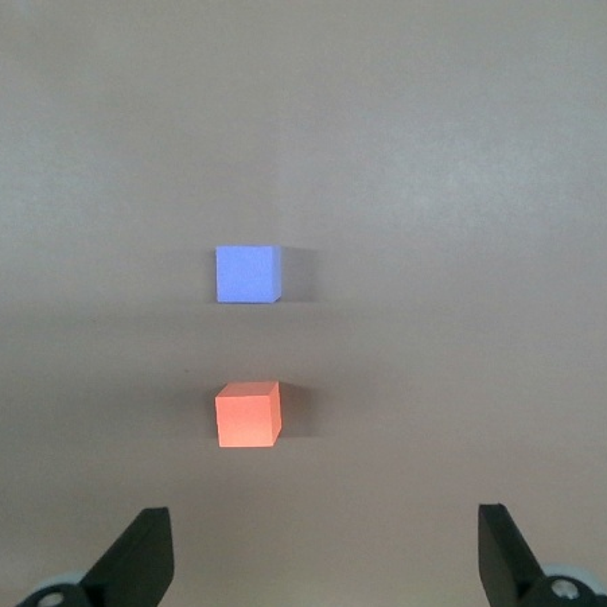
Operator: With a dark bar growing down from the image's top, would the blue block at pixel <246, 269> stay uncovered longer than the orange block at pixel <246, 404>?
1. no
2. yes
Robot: 1. no
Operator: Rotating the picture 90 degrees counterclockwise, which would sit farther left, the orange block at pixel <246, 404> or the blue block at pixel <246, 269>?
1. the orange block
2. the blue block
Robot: 2. the blue block
